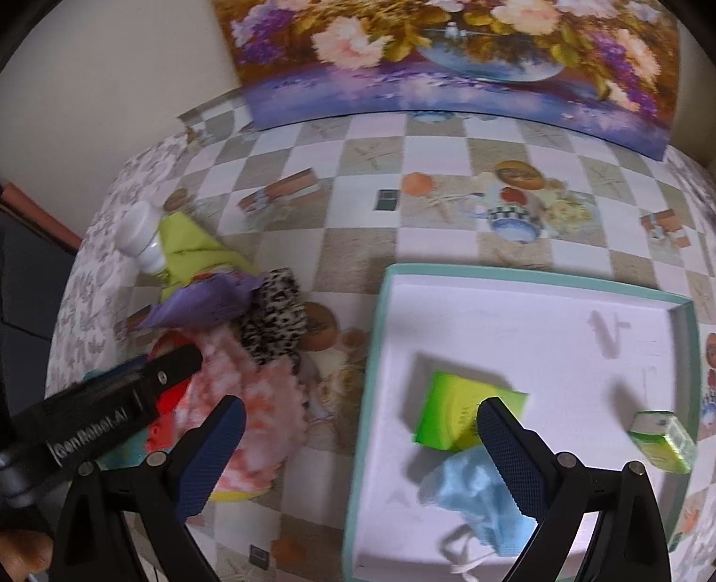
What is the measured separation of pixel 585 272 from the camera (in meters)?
0.187

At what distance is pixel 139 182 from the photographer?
1.356 ft

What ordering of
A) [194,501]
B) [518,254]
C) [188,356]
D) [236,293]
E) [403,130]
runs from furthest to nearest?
[403,130] > [518,254] > [236,293] > [188,356] > [194,501]

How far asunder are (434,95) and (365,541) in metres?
0.434

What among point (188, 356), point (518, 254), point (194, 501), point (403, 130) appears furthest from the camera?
point (403, 130)

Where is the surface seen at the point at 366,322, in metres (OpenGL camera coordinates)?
(0.006, -0.023, -0.214)

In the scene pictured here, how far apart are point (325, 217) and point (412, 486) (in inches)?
9.13

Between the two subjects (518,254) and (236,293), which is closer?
(236,293)

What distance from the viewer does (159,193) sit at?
36.6 cm

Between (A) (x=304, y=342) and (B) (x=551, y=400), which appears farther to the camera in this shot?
(A) (x=304, y=342)

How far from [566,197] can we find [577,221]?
27 millimetres

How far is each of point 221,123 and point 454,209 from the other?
398 millimetres

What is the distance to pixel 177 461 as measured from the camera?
2.35 inches

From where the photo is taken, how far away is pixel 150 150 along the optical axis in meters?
0.465

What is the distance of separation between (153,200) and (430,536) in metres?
0.545

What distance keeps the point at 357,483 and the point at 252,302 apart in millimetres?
138

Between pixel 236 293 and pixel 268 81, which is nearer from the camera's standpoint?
pixel 236 293

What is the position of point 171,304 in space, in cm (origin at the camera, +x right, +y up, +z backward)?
(-12.3, -0.6, -16.3)

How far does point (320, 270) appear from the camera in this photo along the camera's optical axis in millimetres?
240

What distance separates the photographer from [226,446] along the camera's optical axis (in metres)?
0.082

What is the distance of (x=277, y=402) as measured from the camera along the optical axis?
16.1 centimetres

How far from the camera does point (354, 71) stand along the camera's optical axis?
266 millimetres

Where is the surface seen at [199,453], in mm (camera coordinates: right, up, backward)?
(-47, -46, -65)
